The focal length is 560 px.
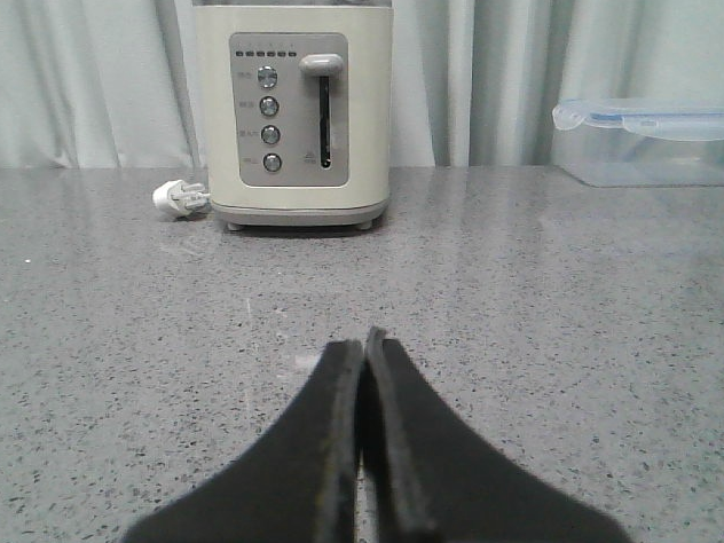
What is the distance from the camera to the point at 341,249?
43.1 cm

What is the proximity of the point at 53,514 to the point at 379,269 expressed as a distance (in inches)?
9.58

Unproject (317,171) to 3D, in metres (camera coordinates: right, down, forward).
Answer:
(-0.034, -0.076, 0.424)

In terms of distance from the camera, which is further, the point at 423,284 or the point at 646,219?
the point at 646,219

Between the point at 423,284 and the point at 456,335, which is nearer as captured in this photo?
the point at 456,335

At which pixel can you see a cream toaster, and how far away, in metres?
[294,107], 0.403 metres

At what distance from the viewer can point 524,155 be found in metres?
0.708

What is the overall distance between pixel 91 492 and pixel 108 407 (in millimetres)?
51

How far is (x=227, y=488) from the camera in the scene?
0.217 feet

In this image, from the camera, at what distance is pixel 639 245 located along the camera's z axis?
0.437 m

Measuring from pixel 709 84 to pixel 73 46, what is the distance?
0.735m

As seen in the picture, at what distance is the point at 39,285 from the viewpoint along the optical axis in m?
0.373

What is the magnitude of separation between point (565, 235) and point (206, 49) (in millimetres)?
311

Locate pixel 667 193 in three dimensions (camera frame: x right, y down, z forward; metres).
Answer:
(0.307, -0.079, 0.568)

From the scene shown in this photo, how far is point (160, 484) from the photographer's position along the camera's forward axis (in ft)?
0.706

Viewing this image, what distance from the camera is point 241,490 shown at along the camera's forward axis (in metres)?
0.066

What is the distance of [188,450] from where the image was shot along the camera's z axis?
23.1 cm

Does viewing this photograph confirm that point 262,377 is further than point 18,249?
No
